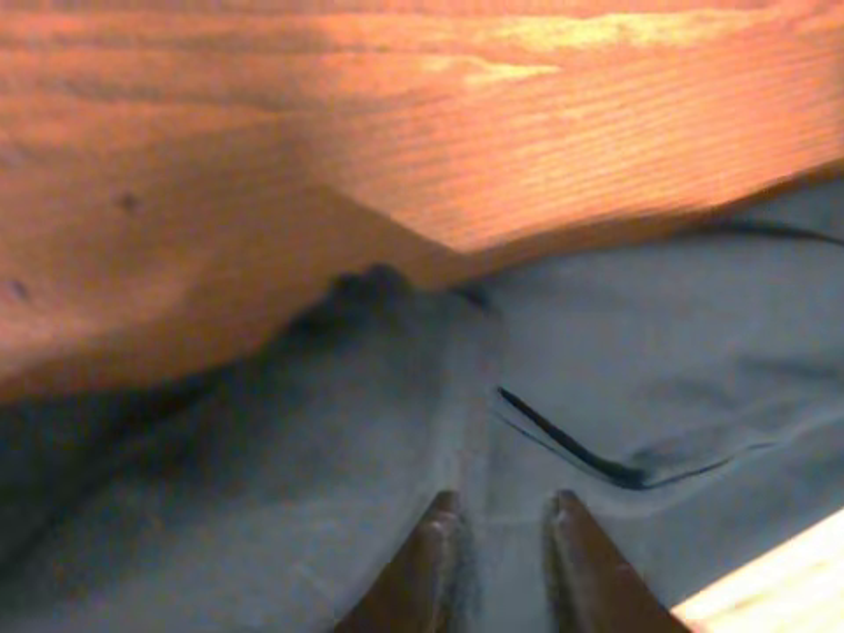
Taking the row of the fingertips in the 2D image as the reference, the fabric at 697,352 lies above it.
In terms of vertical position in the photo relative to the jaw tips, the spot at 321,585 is further down.
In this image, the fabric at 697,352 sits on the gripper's right.
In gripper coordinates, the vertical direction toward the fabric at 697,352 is down.
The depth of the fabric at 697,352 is 25 centimeters.
